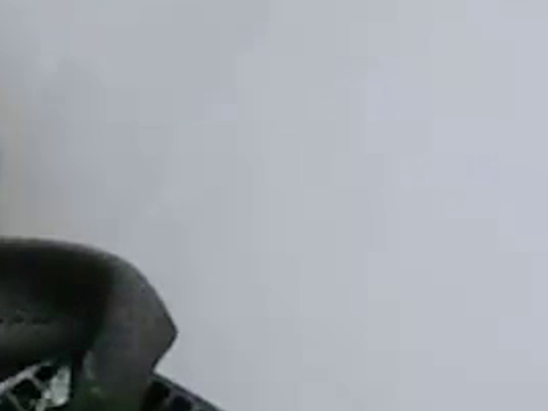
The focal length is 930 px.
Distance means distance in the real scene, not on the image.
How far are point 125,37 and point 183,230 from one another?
37.2cm

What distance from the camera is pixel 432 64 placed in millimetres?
917

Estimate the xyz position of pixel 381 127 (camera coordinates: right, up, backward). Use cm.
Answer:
(10.3, 7.5, -91.9)

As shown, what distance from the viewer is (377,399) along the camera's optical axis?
0.788 m

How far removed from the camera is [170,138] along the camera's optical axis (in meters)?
1.131

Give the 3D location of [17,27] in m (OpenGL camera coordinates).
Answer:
(-0.384, 0.268, -1.361)

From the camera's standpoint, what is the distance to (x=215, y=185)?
1.038 meters

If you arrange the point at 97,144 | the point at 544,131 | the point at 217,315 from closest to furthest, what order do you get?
the point at 544,131 < the point at 217,315 < the point at 97,144

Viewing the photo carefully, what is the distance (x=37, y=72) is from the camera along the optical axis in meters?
1.355

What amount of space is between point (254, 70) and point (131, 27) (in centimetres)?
28.0

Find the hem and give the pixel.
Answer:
(72, 311)

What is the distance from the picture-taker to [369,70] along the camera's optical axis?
96.5cm

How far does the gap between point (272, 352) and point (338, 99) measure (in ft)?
0.902

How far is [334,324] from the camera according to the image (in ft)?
2.784

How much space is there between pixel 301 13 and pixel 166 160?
9.24 inches

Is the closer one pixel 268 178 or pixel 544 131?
pixel 544 131

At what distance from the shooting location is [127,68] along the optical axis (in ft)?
4.106

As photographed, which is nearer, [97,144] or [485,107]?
[485,107]
